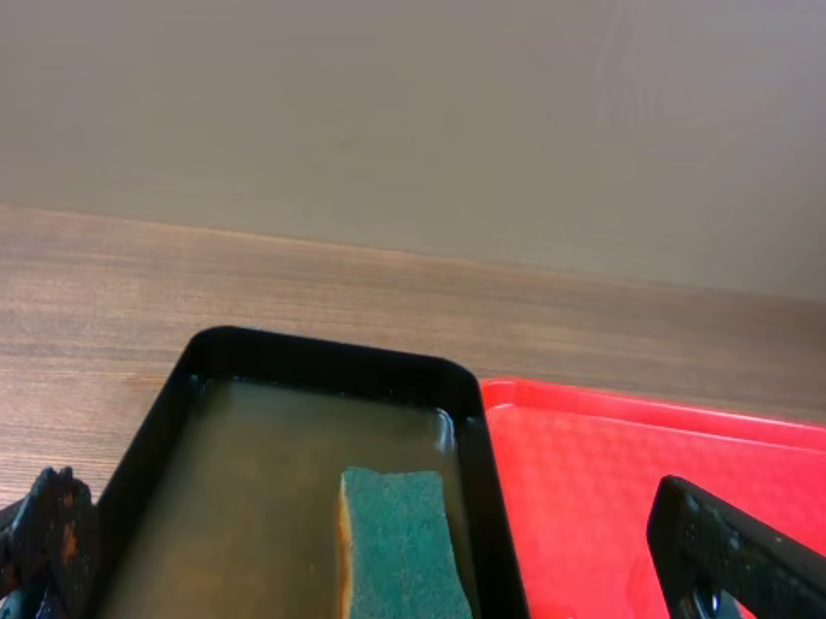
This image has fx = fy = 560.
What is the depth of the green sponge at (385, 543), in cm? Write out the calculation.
Physical size: about 5.1 cm
Edges: (341, 543), (451, 543)
Size in the image = 451 - 341 = 110 px
Depth = focal length * physical size / size in the image = 560 * 5.1 / 110 = 26.0 cm
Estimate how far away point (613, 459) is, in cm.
37.7
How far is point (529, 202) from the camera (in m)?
0.617
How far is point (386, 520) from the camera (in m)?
0.266
